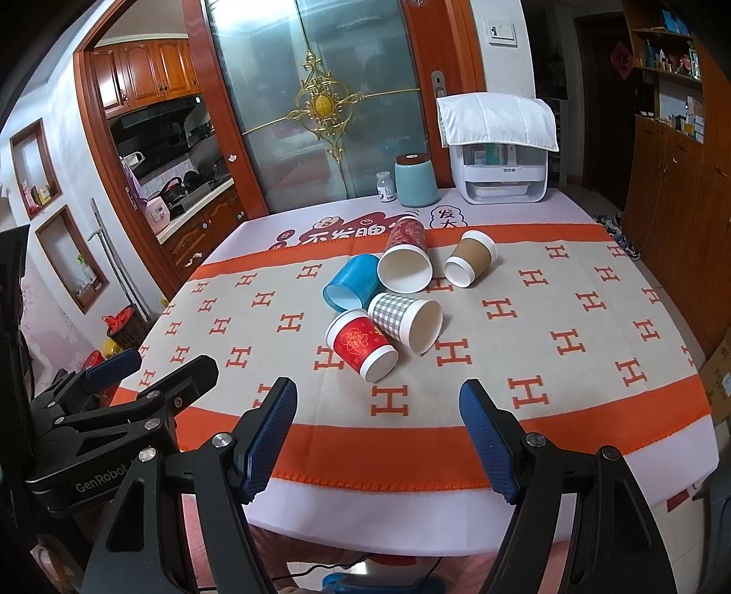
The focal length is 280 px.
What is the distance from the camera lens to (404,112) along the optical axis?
0.72 meters

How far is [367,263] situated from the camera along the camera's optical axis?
48.6 centimetres

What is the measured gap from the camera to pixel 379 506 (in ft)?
0.83

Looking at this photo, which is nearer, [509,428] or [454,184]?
[509,428]

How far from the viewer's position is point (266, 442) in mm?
82

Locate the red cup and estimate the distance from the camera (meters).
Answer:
(361, 344), 0.351 meters

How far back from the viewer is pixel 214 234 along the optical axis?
177.0cm

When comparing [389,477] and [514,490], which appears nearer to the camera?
[514,490]

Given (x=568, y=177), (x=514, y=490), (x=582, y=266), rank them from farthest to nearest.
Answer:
(x=568, y=177) → (x=582, y=266) → (x=514, y=490)

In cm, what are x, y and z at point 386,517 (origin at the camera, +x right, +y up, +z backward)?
(1.0, -22.0, -24.3)

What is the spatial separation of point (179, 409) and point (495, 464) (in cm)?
14.1

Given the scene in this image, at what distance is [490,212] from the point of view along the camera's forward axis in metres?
0.67

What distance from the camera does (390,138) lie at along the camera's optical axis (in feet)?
2.59

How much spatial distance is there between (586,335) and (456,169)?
0.56 metres

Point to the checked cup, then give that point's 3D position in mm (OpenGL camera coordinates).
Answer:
(405, 320), at (35, -10, -359)

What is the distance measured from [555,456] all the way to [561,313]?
0.41 m

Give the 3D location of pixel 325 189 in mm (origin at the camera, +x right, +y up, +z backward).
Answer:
(-190, 449, -941)

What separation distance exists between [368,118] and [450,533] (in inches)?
39.66

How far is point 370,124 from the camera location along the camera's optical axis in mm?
761
